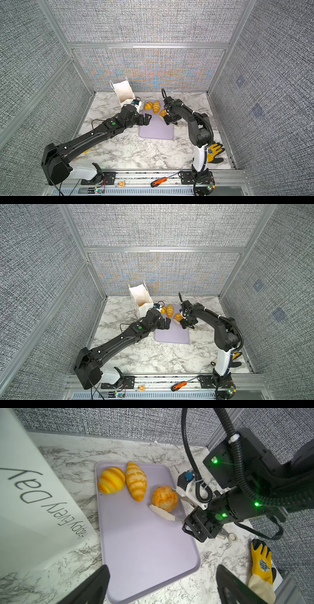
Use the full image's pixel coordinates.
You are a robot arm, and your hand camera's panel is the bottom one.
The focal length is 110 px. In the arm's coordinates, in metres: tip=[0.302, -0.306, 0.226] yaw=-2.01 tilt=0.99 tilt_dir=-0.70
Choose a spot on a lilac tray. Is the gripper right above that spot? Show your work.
Lilac tray: at (144, 543)
Spot straight below the gripper: (129, 570)
Error right in the image ≈ 0.034 m
Error up in the image ≈ 0.062 m
Image right, in the arm's axes = (cos(yaw), sin(yaw)) = (cos(-2.01), sin(-2.01)) = (-0.425, -0.905)
Image up, in the arm's axes = (-sin(yaw), cos(yaw)) = (0.905, -0.425)
Move = error right × image right + error up × image up = 0.034 × (-0.425, -0.905) + 0.062 × (0.905, -0.425) = (0.042, -0.057) m
Goal = tip + move = (0.302, -0.306) + (0.042, -0.057) = (0.344, -0.363) m
Length of the move = √(0.042² + (-0.057)²) = 0.071 m
Lined up (within 0.02 m)? 0.071 ≥ 0.02, so no
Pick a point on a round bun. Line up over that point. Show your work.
Round bun: at (165, 498)
Spot straight below the gripper: (129, 570)
Error right in the image ≈ 0.081 m
Error up in the image ≈ 0.186 m
Image right, in the arm's axes = (cos(yaw), sin(yaw)) = (cos(-2.01), sin(-2.01)) = (-0.425, -0.905)
Image up, in the arm's axes = (-sin(yaw), cos(yaw)) = (0.905, -0.425)
Move = error right × image right + error up × image up = 0.081 × (-0.425, -0.905) + 0.186 × (0.905, -0.425) = (0.134, -0.152) m
Goal = tip + move = (0.302, -0.306) + (0.134, -0.152) = (0.436, -0.458) m
Length of the move = √(0.134² + (-0.152)²) = 0.203 m
Already lined up (within 0.02 m)? 0.203 ≥ 0.02, so no
